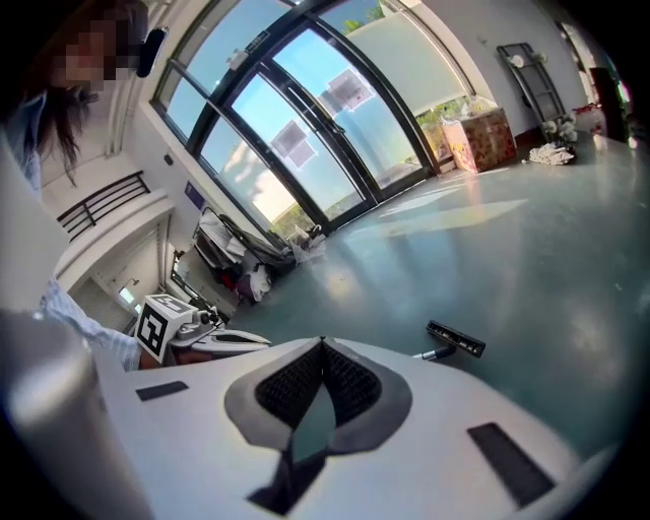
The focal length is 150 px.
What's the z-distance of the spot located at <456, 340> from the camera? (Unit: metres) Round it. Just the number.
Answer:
0.4
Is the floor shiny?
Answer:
Yes, it's shiny.
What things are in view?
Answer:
Glass doors, patterned box, black railing, gripper, white cube with black markings, person
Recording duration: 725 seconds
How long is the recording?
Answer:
725 seconds
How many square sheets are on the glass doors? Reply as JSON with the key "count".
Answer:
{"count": 2}
